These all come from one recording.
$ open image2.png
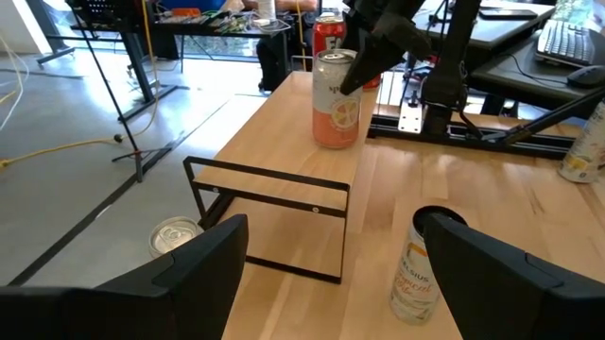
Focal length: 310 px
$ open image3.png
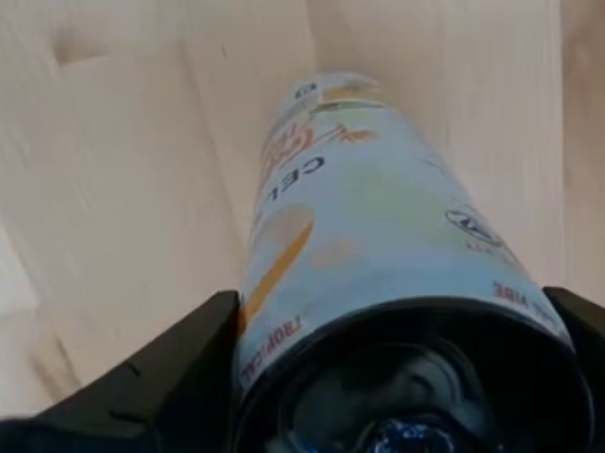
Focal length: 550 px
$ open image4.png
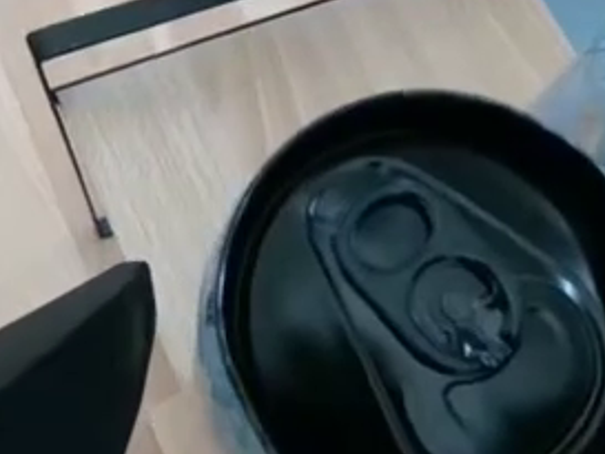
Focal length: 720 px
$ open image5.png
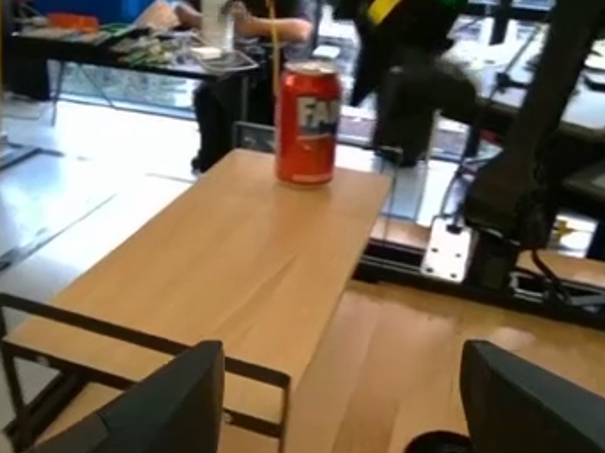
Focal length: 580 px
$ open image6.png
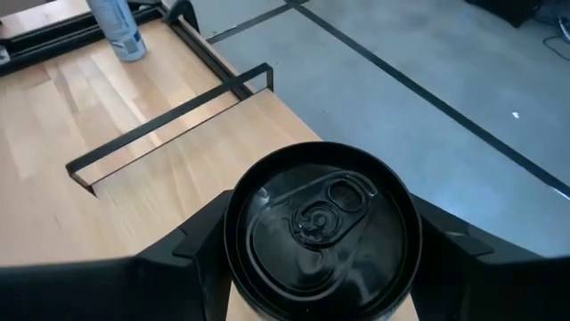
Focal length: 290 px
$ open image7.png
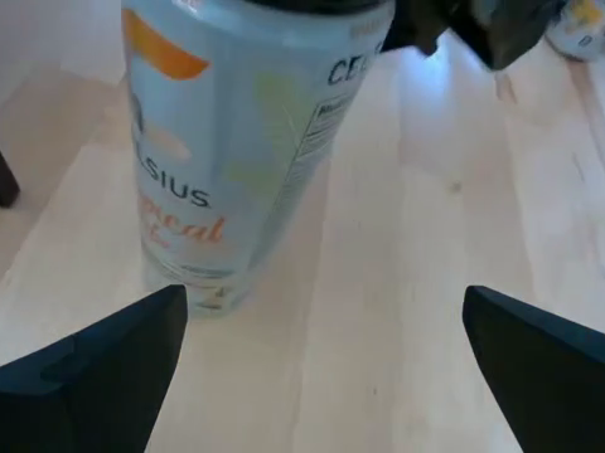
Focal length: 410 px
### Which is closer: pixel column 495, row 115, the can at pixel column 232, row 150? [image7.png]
the can at pixel column 232, row 150

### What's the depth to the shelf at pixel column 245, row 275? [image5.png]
about 46.2 centimetres

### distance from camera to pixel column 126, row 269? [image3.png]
about 24.4 centimetres

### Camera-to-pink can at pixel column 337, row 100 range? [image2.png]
about 37.7 centimetres

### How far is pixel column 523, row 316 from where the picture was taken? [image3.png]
about 7.4 centimetres

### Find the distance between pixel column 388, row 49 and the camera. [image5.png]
about 48.1 centimetres

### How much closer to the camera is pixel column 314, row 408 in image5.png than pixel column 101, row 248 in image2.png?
100.3 centimetres

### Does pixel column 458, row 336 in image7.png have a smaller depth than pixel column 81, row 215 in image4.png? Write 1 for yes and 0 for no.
1

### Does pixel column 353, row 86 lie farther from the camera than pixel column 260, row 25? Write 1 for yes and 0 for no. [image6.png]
0

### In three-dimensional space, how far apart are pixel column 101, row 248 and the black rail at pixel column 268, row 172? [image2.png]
about 160.1 centimetres

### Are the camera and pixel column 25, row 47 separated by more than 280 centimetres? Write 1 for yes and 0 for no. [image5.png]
0

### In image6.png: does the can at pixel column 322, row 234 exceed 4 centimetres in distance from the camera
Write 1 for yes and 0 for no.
1

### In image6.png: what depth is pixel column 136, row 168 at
about 26.5 centimetres

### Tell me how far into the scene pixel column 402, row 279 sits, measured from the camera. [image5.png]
about 73.5 centimetres

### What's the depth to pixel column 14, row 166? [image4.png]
about 38.8 centimetres

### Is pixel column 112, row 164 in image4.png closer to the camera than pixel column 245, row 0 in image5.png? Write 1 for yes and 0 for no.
1

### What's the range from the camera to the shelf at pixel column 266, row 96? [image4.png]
about 26.1 centimetres

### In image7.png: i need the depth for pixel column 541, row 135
about 35.0 centimetres

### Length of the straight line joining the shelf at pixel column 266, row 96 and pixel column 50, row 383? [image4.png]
about 19.6 centimetres

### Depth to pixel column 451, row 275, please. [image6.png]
about 6.4 centimetres

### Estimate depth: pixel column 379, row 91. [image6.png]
about 165.8 centimetres

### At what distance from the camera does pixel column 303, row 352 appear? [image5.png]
about 38.6 centimetres

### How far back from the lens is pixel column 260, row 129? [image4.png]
about 25.7 centimetres

